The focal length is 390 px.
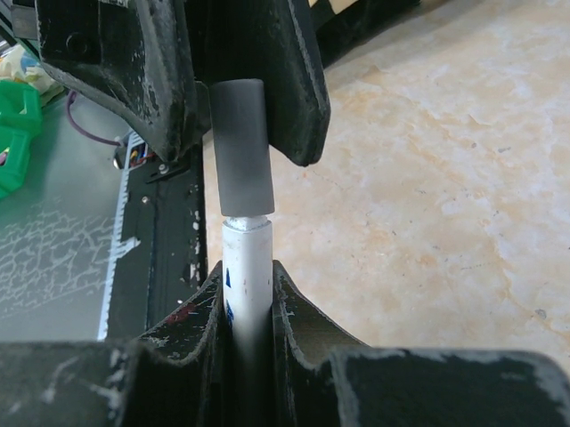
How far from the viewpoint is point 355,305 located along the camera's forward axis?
1.086 feet

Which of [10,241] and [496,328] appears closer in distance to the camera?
[496,328]

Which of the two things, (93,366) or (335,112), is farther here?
(335,112)

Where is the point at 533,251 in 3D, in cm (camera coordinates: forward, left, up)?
(30.5, -19.0, -2.9)

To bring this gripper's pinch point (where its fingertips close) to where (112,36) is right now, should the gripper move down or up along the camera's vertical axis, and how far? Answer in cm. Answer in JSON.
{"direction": "up", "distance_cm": 6.9}

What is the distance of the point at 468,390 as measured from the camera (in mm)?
33

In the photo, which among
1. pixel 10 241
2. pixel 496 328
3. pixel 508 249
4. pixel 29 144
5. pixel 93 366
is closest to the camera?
pixel 93 366

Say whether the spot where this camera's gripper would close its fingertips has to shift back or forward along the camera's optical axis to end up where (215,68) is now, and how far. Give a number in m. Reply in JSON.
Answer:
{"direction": "back", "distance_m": 0.030}

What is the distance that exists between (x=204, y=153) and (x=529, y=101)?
37.4 centimetres

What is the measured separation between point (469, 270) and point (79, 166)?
0.588 meters

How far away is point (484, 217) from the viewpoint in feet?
1.095

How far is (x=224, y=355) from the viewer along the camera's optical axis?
95 millimetres

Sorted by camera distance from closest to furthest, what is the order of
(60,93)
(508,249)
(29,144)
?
(508,249), (29,144), (60,93)

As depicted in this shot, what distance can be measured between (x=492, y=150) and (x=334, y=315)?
0.211 m

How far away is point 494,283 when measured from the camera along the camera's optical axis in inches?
11.88

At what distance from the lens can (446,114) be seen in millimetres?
409

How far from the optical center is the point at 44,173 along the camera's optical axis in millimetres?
650

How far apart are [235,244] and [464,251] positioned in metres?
0.286

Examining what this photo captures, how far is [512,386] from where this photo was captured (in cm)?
3.4

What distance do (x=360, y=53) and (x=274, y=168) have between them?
0.202 meters

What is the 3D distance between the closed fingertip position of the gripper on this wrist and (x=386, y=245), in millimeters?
228

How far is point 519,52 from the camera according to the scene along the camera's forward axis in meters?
0.419

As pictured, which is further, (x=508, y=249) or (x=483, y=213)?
(x=483, y=213)

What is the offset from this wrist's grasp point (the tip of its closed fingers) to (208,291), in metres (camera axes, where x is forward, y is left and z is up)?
(-0.042, 0.009, 0.000)

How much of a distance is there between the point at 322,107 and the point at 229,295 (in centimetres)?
5.4

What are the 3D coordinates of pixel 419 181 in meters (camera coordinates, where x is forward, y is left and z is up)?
(0.376, -0.127, 0.030)

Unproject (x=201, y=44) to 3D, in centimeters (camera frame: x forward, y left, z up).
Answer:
(12.5, 2.8, 5.6)
